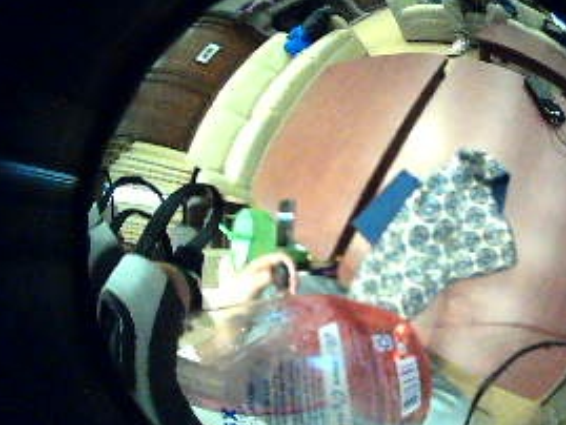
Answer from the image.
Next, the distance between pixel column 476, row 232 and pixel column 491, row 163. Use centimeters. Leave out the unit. 11.6
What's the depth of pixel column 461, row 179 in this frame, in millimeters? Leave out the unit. 152
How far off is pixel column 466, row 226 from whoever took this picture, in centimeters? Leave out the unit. 15.3
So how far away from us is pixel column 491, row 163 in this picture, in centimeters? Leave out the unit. 10.2
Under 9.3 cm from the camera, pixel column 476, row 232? No.
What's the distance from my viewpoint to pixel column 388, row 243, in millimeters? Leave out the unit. 232
